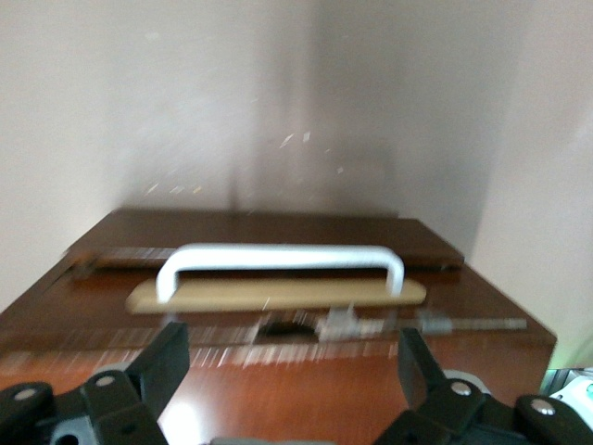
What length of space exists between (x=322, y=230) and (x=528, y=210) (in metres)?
0.271

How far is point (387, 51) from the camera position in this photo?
1.149ft

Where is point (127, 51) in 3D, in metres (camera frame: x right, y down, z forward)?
(-0.156, -0.159, 0.323)

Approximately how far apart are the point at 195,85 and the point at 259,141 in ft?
0.260

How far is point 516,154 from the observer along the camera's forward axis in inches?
15.92

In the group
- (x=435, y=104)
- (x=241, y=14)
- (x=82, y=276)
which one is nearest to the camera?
(x=82, y=276)

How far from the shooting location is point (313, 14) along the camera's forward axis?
1.087ft

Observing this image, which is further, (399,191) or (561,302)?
(561,302)

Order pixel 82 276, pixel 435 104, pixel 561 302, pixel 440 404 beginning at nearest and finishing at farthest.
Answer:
1. pixel 440 404
2. pixel 82 276
3. pixel 435 104
4. pixel 561 302

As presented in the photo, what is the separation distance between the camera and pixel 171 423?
21.1 centimetres

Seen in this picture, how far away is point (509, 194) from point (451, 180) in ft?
0.255

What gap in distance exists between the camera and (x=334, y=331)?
21.4 cm

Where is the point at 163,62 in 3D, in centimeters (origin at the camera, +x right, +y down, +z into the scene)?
(-12.6, -15.2, 33.0)

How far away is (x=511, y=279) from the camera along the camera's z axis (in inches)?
18.27

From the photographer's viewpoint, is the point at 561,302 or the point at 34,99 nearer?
the point at 34,99

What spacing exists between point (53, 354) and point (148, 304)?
5.2 centimetres

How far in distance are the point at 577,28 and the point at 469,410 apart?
1.437 feet

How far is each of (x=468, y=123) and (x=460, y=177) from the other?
0.059 metres

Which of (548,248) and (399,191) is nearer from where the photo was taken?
(399,191)

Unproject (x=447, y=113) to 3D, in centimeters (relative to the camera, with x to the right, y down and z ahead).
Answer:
(15.8, -12.0, 37.9)

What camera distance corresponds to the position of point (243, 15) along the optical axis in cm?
32.4

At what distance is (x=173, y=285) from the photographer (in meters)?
0.229

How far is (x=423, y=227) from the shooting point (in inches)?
14.74
